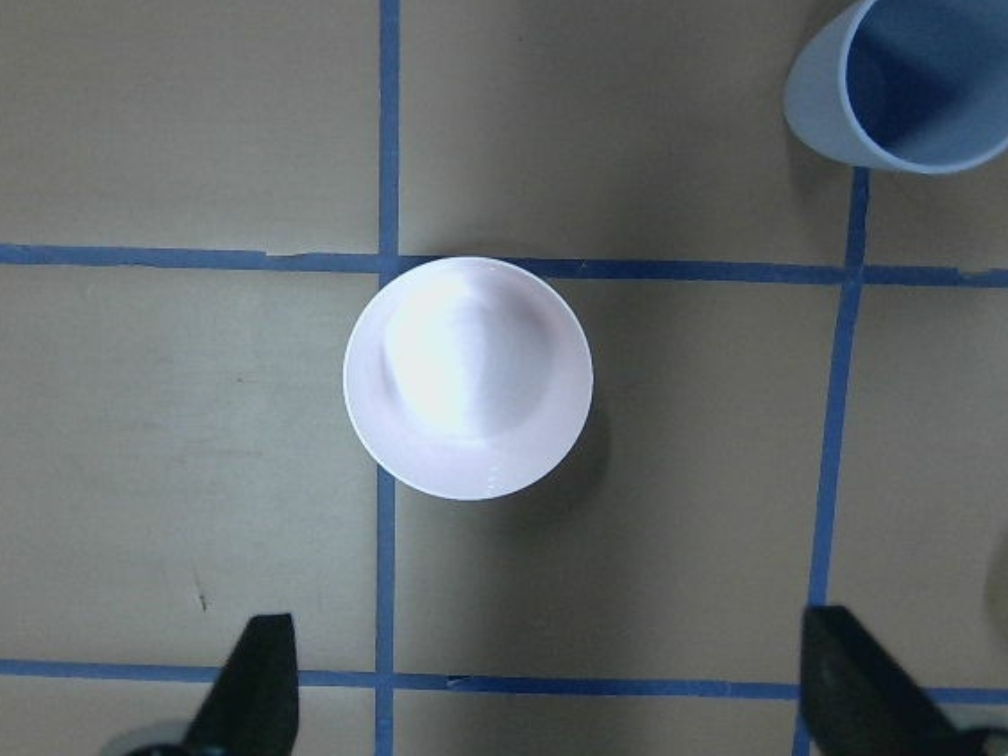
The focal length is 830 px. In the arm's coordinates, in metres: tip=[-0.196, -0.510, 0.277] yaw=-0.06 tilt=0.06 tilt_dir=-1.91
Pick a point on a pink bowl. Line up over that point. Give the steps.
Pink bowl: pixel (469, 378)
Going straight down, the gripper lands at: (511, 353)
Offset right in the image ≈ -0.022 m
Offset up in the image ≈ -0.013 m
Image right, in the arm's axes = (cos(yaw), sin(yaw)) = (cos(-0.06), sin(-0.06)) = (0.998, -0.060)
Image up, in the arm's axes = (-sin(yaw), cos(yaw)) = (0.060, 0.998)
Move = offset right × image right + offset up × image up = -0.022 × (0.998, -0.060) + (-0.013) × (0.060, 0.998) = (-0.023, -0.012) m
New position = tip + move = (-0.196, -0.510) + (-0.023, -0.012) = (-0.219, -0.522) m
Length of the move = √((-0.023)² + (-0.012)²) = 0.026 m
Lined up already (within 0.02 m)? 0.026 ≥ 0.02, so no
